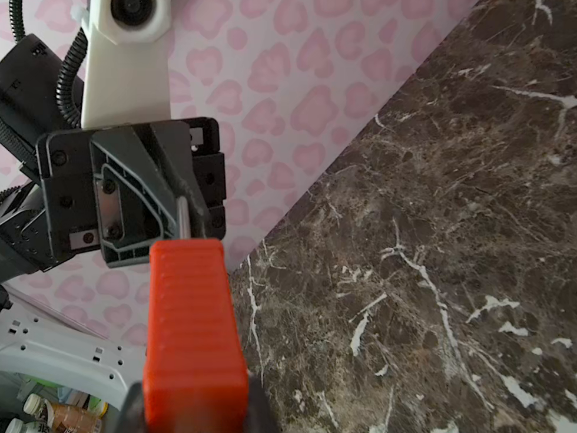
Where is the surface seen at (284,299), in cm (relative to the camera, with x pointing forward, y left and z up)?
(63.1, 1.3, -11.6)

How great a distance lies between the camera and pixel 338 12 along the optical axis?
2.260 feet

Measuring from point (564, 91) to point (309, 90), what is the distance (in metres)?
0.355

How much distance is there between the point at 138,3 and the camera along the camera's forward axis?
0.556ft

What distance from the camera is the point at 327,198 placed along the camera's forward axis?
688 millimetres

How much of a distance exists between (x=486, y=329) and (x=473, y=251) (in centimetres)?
7.9

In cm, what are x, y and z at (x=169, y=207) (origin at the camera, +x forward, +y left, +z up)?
(14.5, 4.5, 0.3)

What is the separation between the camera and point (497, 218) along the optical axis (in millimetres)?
472

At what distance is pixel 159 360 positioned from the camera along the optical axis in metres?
0.076

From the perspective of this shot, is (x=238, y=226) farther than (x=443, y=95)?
Yes

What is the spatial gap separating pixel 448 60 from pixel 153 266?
0.660 m

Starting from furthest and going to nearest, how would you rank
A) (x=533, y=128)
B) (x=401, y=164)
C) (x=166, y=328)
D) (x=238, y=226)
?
(x=238, y=226) → (x=401, y=164) → (x=533, y=128) → (x=166, y=328)

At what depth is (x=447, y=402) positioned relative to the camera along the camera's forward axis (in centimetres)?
41.3

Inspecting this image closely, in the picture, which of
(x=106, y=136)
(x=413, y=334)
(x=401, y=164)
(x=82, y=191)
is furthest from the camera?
(x=401, y=164)

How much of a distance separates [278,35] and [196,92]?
0.166 meters

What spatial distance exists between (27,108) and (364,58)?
0.630 m

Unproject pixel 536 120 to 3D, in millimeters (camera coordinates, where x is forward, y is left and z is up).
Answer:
(502, -258, 102)

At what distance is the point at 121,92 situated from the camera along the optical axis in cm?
18.7

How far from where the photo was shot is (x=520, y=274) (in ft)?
1.408

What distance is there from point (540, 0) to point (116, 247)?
25.13 inches

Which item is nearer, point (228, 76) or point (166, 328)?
point (166, 328)

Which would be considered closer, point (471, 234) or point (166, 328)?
point (166, 328)

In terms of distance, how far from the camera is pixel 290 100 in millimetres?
733
